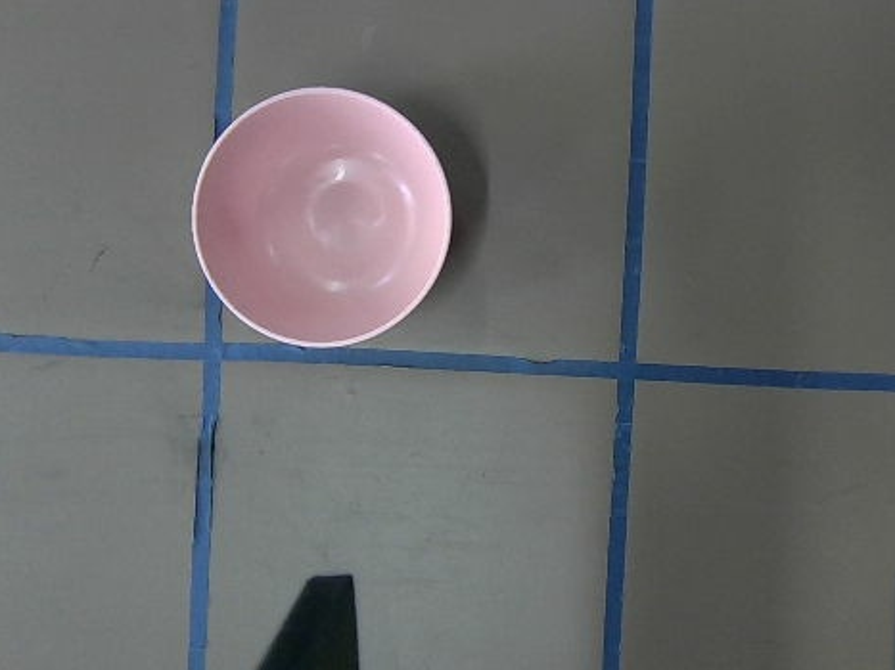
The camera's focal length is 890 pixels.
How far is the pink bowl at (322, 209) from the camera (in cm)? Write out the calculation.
Actual size ≈ 13.4 cm
Edges: (192, 217), (451, 217)
Apparent size = 451 − 192 = 259 px
Distance from the camera = focal length × actual size ÷ apparent size = 890 × 13.4 ÷ 259 = 46.0 cm
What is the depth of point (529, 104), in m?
0.513
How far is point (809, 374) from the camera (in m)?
0.511
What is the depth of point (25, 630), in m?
0.521
